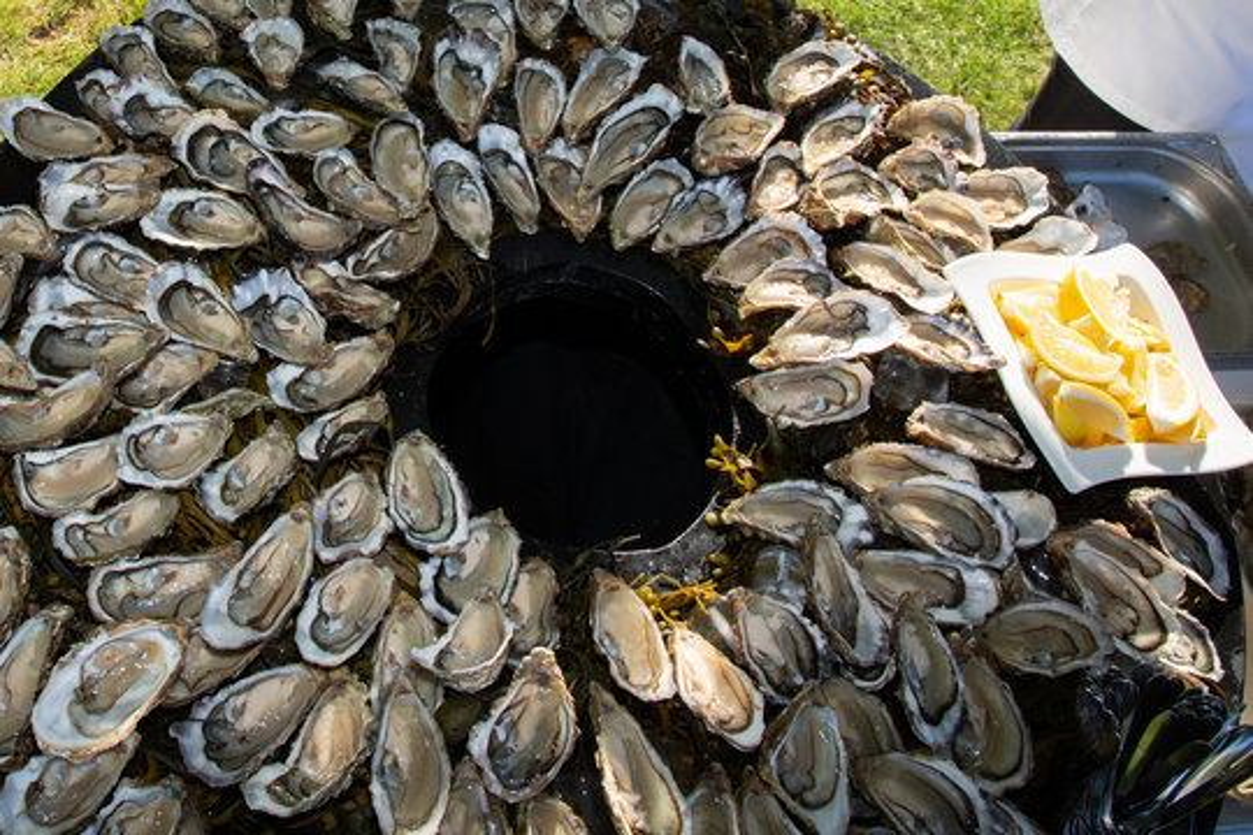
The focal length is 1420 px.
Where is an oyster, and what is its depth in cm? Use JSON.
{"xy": [525, 731], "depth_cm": 80.0}
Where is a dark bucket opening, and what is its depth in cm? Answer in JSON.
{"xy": [581, 397], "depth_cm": 108.3}
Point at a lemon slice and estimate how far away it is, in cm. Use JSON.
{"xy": [1070, 351], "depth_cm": 90.7}
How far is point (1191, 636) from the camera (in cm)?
88.1
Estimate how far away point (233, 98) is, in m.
0.942
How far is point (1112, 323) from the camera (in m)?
0.923
